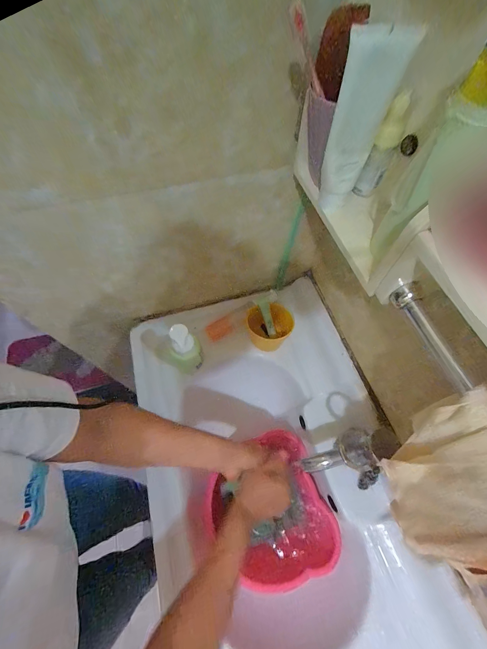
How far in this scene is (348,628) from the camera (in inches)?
17.23

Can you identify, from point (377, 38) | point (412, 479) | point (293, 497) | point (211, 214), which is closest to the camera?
point (377, 38)

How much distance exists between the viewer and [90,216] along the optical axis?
427 mm

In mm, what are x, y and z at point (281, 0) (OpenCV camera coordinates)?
(32, -271, 227)

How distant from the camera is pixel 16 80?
27.1 cm

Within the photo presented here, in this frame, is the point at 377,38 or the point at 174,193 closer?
the point at 377,38

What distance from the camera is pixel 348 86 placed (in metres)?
0.236

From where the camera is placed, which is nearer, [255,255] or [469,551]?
[469,551]

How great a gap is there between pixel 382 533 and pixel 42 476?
55.8 centimetres

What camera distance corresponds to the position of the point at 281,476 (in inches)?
18.37

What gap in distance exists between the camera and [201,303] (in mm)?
675

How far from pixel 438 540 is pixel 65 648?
386 mm

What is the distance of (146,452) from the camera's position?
15.97 inches

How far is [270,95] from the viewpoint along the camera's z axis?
32.2 centimetres

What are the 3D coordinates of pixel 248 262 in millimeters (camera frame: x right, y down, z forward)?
(11, -135, 593)

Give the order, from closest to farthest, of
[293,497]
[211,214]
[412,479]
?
1. [412,479]
2. [211,214]
3. [293,497]

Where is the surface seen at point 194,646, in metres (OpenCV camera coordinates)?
(-0.055, 0.365, 0.308)

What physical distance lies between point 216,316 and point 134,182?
13.70 inches

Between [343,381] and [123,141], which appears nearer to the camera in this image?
[123,141]

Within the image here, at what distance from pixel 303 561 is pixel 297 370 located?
0.354m

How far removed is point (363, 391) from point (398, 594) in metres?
0.345

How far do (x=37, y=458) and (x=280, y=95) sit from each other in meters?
0.492

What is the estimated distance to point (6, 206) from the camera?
381 millimetres
